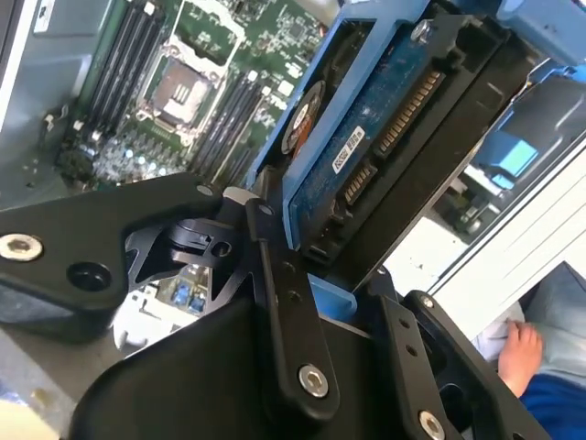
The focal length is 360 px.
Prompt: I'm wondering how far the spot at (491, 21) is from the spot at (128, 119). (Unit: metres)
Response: 0.416 metres.

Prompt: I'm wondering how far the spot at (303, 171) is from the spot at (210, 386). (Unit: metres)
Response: 0.087 metres.

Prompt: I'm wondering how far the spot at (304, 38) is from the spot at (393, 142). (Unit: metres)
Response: 0.334 metres.

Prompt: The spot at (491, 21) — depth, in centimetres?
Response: 8.8 centimetres.

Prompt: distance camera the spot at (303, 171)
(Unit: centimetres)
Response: 13.7 centimetres.

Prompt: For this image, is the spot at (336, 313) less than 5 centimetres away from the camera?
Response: No.

